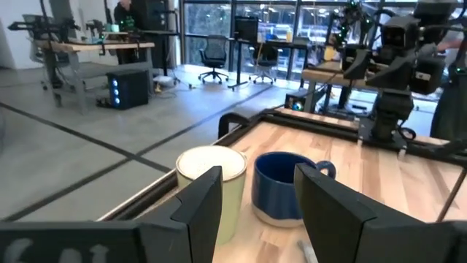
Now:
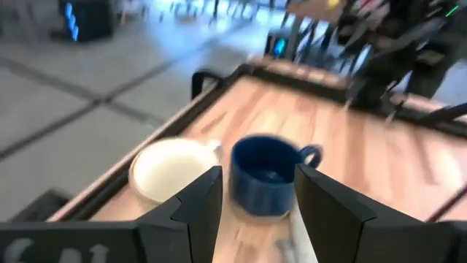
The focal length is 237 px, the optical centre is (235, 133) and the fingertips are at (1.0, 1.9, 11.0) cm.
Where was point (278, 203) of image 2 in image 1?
[295, 208]
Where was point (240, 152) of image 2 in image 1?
[261, 164]
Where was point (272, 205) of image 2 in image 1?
[290, 211]
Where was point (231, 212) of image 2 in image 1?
[255, 217]
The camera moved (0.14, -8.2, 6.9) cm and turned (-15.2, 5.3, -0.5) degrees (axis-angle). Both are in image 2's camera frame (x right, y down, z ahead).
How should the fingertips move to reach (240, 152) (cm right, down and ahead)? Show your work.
In image 1: (261, 164)
Lens distortion: small
Corrected for the turn = (261, 164) rotated by (15.2, -5.3, 0.5) degrees = (239, 101)
Disparity in y = 101 − 152 = -51 px
Pixels from centre = 101 − 133 = -32 px
Depth = (focal length × move down − pixels from centre × move ahead) / disparity = (237 × (-8.2) − (-32) × 6.9) / (-51) = (-1943.4 − (-220.8)) / (-51) = -1722.6 / (-51) = 33.8 cm
Right of the camera ≈ 0.6 cm
Down from the camera ≈ 2.6 cm
Offset = (right, down, depth) − fingertips = (0.6, 2.6, 33.8) − (1.0, 1.9, 11.0) = (-0.4, 0.7, 22.8) cm
Between the fingers? no
